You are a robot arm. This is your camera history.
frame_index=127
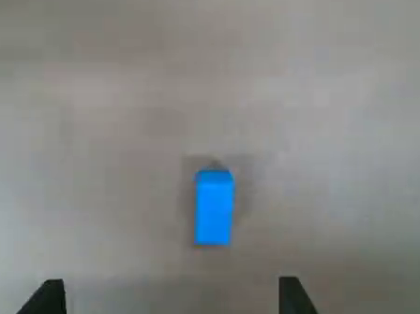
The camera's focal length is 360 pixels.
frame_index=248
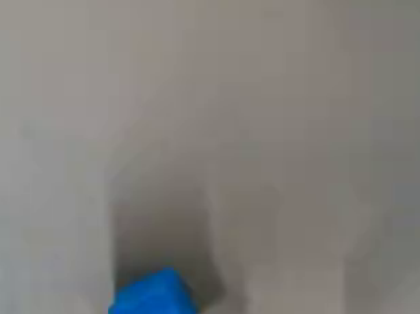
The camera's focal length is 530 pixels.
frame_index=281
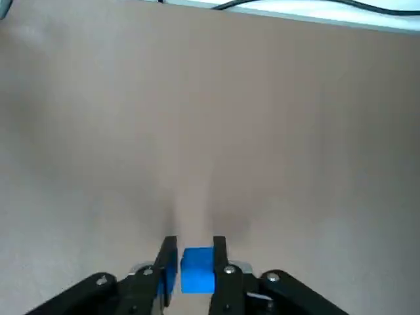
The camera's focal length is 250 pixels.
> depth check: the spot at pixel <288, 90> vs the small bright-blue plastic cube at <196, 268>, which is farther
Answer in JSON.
{"answer": "spot at pixel <288, 90>"}
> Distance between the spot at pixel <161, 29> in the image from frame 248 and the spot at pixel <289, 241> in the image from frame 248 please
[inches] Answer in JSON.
{"answer_in": 3.1}
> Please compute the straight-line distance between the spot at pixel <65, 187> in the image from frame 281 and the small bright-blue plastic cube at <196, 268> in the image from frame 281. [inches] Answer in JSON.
{"answer_in": 5.0}
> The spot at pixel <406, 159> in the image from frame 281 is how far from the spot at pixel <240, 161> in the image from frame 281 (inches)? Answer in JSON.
{"answer_in": 5.8}
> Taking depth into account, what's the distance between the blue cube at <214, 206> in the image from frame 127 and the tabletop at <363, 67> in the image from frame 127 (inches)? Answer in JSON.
{"answer_in": 4.7}
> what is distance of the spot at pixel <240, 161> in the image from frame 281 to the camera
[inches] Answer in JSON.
{"answer_in": 8.2}
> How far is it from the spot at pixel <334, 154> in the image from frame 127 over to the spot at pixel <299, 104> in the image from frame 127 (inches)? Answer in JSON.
{"answer_in": 1.6}
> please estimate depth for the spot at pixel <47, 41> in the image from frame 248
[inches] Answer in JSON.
{"answer_in": 6.4}
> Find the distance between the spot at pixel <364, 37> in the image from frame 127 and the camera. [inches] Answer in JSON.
{"answer_in": 8.3}
